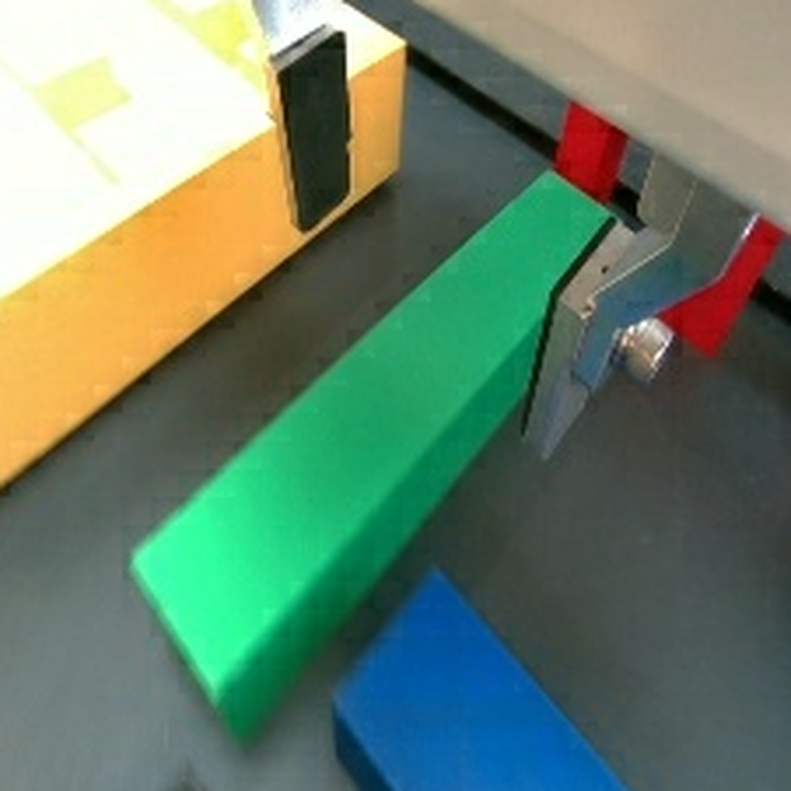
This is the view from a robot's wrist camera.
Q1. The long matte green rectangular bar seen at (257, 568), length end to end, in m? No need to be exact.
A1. 0.19 m

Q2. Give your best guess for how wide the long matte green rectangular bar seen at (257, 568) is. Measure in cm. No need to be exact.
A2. 5 cm

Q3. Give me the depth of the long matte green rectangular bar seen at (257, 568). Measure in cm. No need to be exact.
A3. 14 cm

